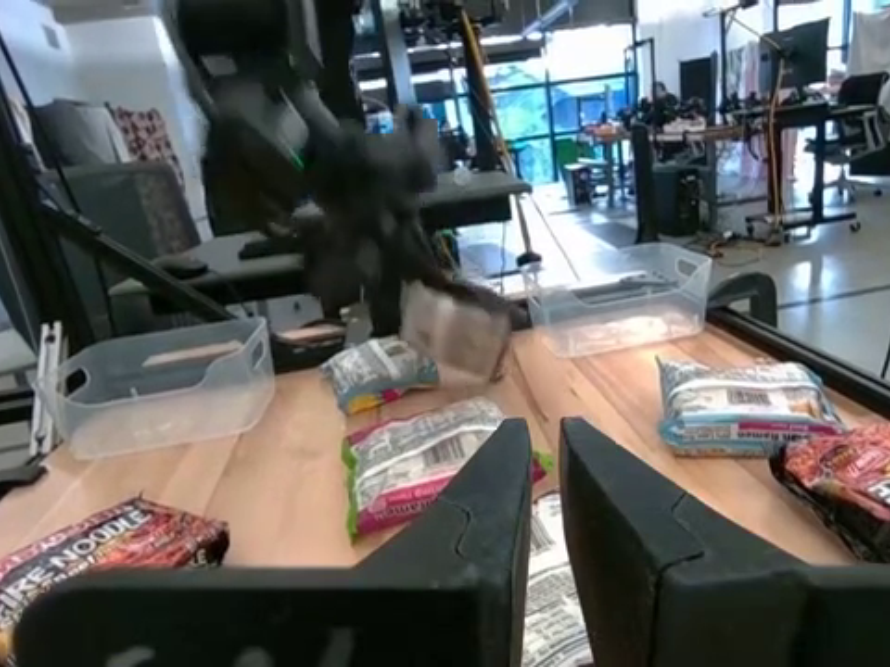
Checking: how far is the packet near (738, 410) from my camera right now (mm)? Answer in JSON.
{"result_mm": 434}
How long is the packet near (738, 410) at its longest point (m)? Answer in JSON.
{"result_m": 0.117}
